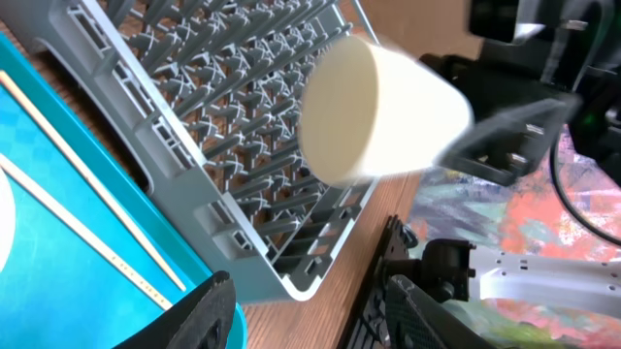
Question: Measure the sideways offset of the small white cup at (x=398, y=143) from the jaws. [mm] Leave out the unit. Positive means right.
Answer: +44

Question: From the wrist camera's point of view, how high or low is the grey dish rack at (x=190, y=68) relative to the gripper's aim? [mm] Leave out the unit. Use signs: + is down.
Answer: -23

Question: Is the grey dish rack at (x=190, y=68) on the left or right of the gripper as seen in the photo?
Answer: left

Question: In the gripper's own frame, where vertically is the small white cup at (x=398, y=143) compared with the gripper's line of pointing? [mm] Leave out the unit. Use signs: + is down.
Answer: -18

